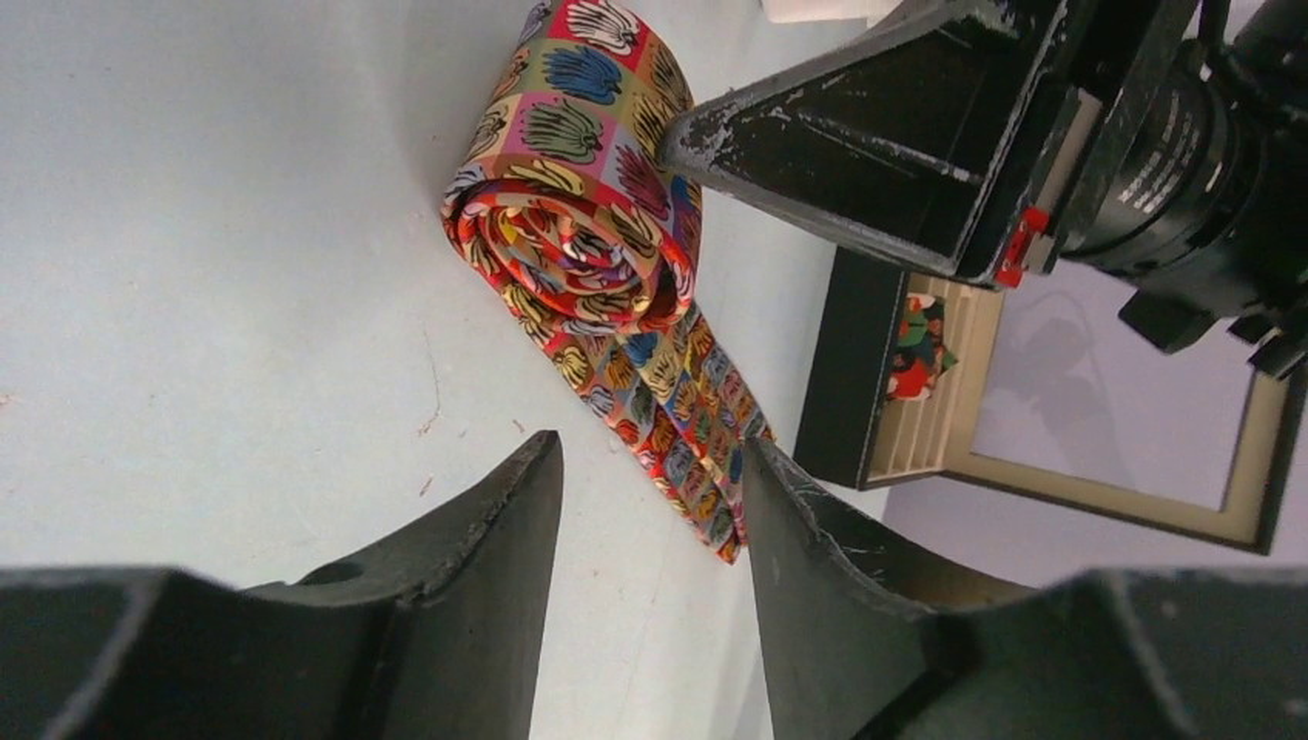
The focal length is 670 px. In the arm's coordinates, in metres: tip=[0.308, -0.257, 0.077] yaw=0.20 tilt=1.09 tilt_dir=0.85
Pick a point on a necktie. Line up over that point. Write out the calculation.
Necktie: pixel (532, 239)
Where the gripper would land: (440, 391)
Offset right in the picture ~ 0.024 m
Offset up in the picture ~ 0.041 m
Picture right, in the arm's axes = (cos(yaw), sin(yaw)) = (cos(0.20), sin(0.20)) = (0.980, 0.199)
Picture up, in the arm's axes = (-sin(yaw), cos(yaw)) = (-0.199, 0.980)
Move = offset right * picture right + offset up * picture up = 0.024 * (0.980, 0.199) + 0.041 * (-0.199, 0.980) = (0.015, 0.045) m
Target = tip + move = (0.308, -0.257) + (0.015, 0.045) = (0.323, -0.212) m
Length of the move = sqrt(0.015**2 + 0.045**2) = 0.047 m
Lined up before moving (within 0.02 m)? 0.047 >= 0.02, so no
